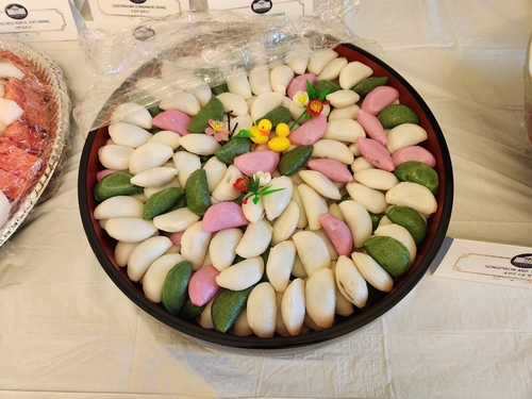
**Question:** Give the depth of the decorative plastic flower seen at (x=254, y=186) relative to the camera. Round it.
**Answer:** 84 centimeters

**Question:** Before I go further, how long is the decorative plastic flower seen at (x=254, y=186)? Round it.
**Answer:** 6 centimeters

